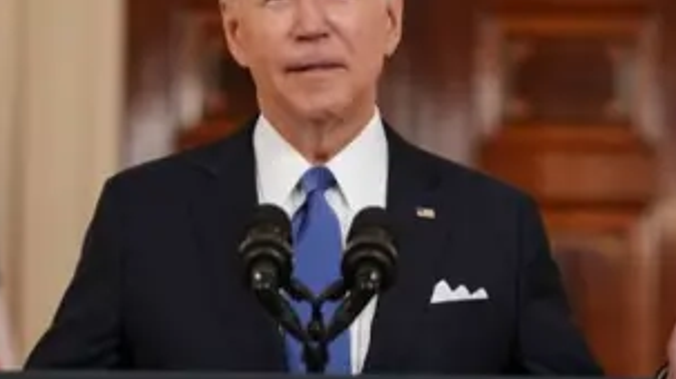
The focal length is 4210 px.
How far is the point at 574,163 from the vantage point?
10.8 meters

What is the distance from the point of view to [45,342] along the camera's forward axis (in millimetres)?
4699

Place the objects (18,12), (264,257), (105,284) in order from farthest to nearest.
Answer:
(18,12), (105,284), (264,257)

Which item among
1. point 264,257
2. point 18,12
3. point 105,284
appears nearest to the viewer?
point 264,257

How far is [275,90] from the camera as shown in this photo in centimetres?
478

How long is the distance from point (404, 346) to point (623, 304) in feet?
20.8

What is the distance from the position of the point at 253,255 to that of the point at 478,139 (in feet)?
22.7

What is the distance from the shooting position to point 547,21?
35.8 feet

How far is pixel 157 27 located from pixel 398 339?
640 cm

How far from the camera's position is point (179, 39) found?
35.6 ft

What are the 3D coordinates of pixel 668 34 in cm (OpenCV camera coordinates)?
(85, -40, 1084)

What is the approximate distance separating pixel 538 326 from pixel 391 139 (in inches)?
15.5

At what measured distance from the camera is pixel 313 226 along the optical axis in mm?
4633

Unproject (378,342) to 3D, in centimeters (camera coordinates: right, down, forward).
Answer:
(4, 16, 447)

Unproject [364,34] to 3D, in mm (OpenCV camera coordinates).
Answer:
(30, -176, 4771)

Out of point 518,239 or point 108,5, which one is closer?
point 518,239

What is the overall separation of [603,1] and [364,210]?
679cm

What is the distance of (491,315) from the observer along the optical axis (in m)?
4.62

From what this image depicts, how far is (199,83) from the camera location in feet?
35.6

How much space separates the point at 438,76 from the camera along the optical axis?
10.9m

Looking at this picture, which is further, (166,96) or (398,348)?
(166,96)

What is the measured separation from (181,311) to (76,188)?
596cm

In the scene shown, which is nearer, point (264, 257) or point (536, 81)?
point (264, 257)
